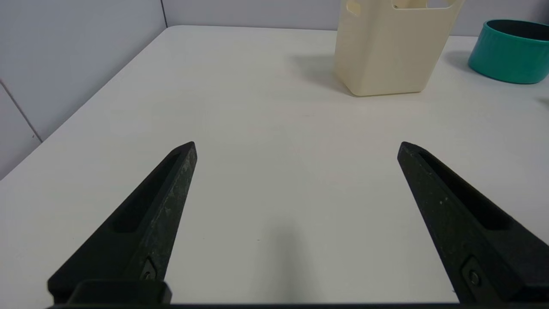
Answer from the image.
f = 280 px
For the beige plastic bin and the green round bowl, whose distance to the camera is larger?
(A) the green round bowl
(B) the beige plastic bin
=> A
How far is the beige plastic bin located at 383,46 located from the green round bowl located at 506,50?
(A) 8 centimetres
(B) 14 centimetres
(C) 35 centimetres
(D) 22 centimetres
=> D
